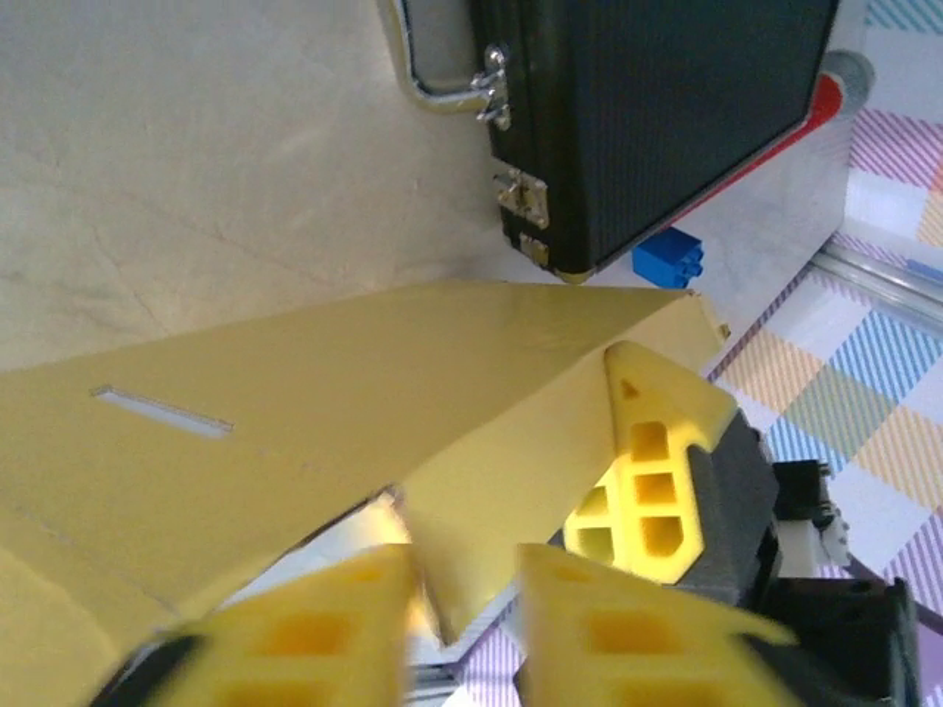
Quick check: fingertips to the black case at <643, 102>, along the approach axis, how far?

8.1 inches.

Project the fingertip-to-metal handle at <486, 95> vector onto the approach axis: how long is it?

7.8 inches.

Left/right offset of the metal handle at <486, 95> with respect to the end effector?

0.4 inches to the right.

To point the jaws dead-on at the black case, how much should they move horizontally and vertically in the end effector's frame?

3.1 inches to the right, 2.4 inches up.

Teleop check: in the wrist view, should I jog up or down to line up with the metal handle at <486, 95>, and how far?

2.5 inches up.

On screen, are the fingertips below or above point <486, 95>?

Below.

